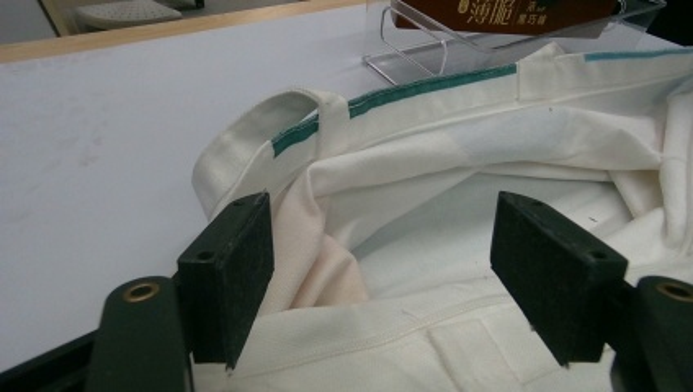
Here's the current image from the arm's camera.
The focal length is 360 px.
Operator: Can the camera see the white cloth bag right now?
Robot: Yes
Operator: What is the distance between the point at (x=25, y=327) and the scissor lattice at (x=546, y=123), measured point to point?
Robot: There isn't a scissor lattice in this view.
